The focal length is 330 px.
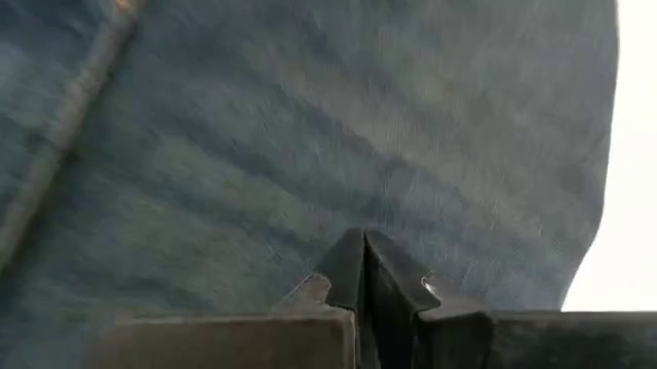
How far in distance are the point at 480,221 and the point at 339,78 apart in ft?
0.32

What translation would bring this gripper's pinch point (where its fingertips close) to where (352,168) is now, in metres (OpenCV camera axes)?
(-0.002, -0.027, 0.023)

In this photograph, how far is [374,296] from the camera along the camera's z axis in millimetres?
87

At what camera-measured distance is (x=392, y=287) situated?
71 millimetres

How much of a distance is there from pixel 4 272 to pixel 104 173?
0.122 feet

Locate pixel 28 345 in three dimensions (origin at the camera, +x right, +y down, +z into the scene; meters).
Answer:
(-0.087, 0.046, 0.095)

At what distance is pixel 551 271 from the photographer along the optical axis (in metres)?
0.18

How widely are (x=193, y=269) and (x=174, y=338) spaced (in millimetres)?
80

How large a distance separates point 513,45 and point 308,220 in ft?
0.48

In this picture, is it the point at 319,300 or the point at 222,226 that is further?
the point at 222,226

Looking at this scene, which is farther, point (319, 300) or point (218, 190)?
point (218, 190)

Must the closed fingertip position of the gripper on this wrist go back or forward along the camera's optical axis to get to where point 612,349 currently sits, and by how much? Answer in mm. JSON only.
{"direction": "back", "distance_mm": 74}

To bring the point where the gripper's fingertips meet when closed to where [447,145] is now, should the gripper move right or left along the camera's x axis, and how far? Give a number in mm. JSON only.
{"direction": "right", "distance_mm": 44}

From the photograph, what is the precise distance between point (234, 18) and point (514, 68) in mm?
146

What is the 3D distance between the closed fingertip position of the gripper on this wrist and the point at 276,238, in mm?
31

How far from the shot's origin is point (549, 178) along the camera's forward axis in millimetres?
191

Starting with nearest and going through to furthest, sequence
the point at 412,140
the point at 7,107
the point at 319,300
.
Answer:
1. the point at 319,300
2. the point at 7,107
3. the point at 412,140

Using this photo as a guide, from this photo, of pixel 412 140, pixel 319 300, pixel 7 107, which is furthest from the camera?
pixel 412 140

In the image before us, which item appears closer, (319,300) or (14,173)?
(319,300)

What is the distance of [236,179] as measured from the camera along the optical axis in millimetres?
118

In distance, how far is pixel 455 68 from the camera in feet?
0.52

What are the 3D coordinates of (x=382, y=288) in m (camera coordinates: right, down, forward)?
(0.012, 0.024, 0.079)

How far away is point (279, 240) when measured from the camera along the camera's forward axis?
11.9cm

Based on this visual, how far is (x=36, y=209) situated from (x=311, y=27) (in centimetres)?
10.8

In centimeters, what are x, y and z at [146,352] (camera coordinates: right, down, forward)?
(-2.1, 1.8, 3.7)

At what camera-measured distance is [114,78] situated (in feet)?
0.34

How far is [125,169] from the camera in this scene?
0.354 ft
